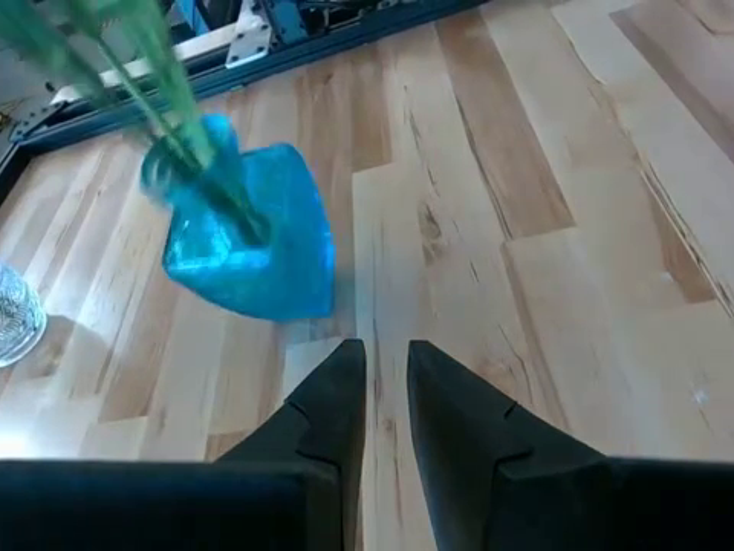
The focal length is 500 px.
### How far are the fingers' ends from the blue vase near (253, 257) (mm)? Answer in JSON.
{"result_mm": 130}

